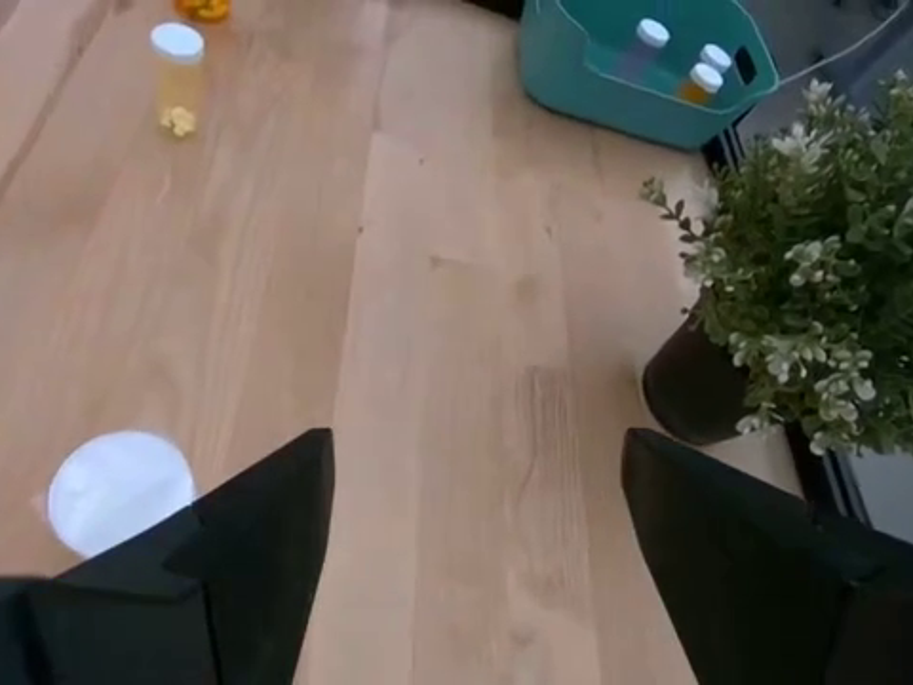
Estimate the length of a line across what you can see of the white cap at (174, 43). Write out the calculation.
Real span ≈ 2.5 cm
Endpoints: (153, 43), (202, 43)
Apparent span = 202 - 153 = 49 px
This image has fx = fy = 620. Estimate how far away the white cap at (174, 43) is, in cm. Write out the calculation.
Depth = focal length * real span / apparent span = 620 * 2.5 / 49 = 31.6 cm
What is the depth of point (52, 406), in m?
0.273
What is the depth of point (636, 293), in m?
0.430
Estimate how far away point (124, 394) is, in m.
0.285
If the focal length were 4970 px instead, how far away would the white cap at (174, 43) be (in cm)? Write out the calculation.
Depth = focal length * real span / apparent span = 4970 * 2.5 / 49 = 253.6 cm
